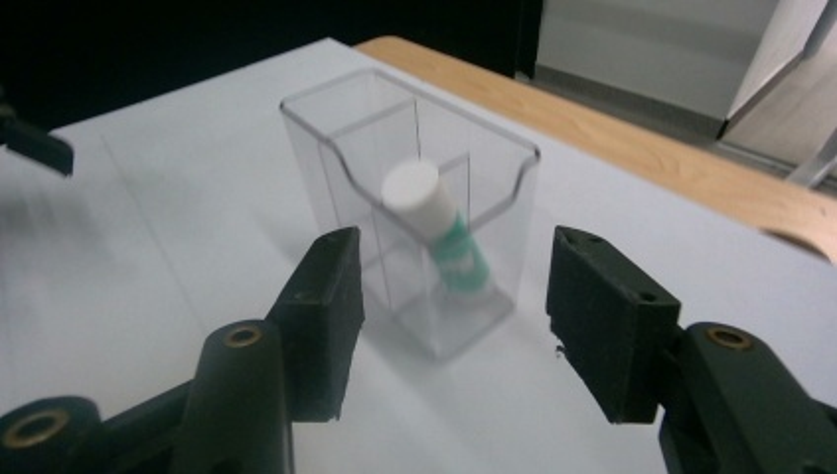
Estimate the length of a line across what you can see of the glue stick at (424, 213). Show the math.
Physical span ≈ 6.3 cm
Edges: (399, 165), (465, 291)
Span in the image = √((465 - 399)² + (291 - 165)²) = 142 px
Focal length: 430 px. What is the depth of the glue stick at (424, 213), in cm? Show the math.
Depth = focal length · physical span / span in the image = 430 · 6.3 / 142 = 19.1 cm
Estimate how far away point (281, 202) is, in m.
0.331
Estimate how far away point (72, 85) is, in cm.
69.8
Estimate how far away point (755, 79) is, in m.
1.408
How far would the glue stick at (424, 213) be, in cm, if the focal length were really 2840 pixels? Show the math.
Depth = focal length · physical span / span in the image = 2840 · 6.3 / 142 = 126.0 cm
